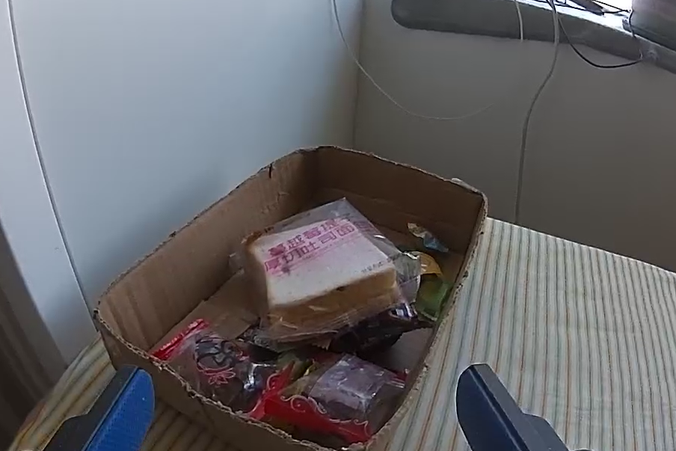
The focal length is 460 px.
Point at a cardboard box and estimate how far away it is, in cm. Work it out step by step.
Location: (187, 268)
Opposite edges: (189, 223), (425, 358)
Apparent size = sqrt((425 - 189)^2 + (358 - 223)^2) = 272 px
Physical size ≈ 18.0 cm
Depth = focal length * physical size / apparent size = 460 * 18.0 / 272 = 30.4 cm
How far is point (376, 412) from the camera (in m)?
0.205
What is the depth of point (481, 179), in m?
0.742
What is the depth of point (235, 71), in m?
0.392
